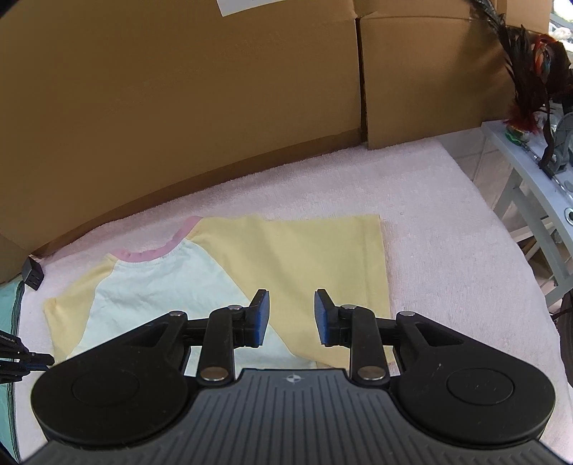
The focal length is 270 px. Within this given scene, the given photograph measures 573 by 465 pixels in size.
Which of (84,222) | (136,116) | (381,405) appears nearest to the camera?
(381,405)

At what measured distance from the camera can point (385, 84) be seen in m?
0.233

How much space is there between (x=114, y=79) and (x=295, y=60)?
0.581 feet

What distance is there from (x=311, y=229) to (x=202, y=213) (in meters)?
0.134

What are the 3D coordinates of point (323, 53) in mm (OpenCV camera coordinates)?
(29, -168, 203)

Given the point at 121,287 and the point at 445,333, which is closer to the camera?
the point at 445,333

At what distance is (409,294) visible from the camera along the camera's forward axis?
0.694ft

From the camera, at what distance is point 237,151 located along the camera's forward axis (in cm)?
29.2

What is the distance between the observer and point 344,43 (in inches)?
7.64

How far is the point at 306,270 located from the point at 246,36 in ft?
0.711

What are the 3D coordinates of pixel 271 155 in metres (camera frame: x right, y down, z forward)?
(-0.025, -0.095, 0.305)

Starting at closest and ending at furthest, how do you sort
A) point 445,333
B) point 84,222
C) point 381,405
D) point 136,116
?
point 381,405 → point 445,333 → point 136,116 → point 84,222

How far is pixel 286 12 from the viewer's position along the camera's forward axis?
0.165m

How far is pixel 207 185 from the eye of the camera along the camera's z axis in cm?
32.6

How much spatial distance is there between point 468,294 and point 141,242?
1.217ft

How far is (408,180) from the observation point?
0.883 feet

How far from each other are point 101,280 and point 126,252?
52mm

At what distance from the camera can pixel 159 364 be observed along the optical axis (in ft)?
0.183

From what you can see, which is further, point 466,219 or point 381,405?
point 466,219

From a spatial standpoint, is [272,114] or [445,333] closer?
[445,333]

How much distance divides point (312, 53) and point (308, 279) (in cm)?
20.8

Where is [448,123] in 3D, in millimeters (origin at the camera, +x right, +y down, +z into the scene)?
(203, -146, 281)

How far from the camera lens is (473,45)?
183mm
